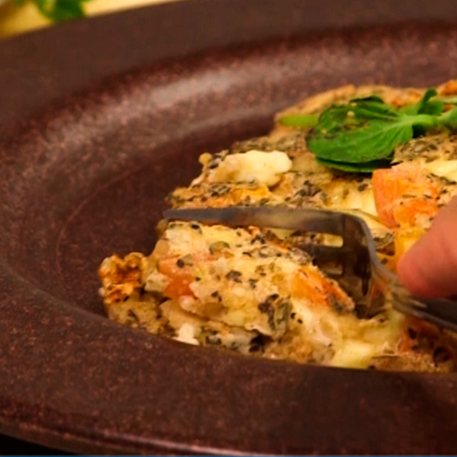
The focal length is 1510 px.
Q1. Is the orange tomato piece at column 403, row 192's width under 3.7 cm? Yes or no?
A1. yes

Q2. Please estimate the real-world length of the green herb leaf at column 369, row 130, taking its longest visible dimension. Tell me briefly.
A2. 3.6 cm.

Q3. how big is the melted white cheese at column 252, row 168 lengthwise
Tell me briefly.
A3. Maybe 2.2 cm.

